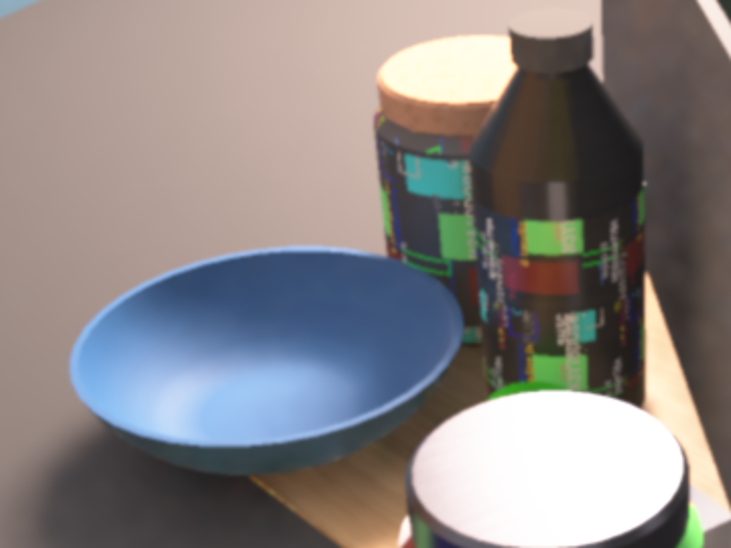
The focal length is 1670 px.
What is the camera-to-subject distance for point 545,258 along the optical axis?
602 millimetres

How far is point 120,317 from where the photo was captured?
0.686 m

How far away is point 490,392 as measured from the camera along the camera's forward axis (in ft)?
2.145

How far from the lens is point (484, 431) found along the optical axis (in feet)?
1.294

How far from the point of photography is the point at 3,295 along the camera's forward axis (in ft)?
2.590

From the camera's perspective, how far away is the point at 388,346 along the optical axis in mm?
687

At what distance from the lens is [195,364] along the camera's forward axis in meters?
0.696

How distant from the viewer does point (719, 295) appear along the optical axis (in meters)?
0.571
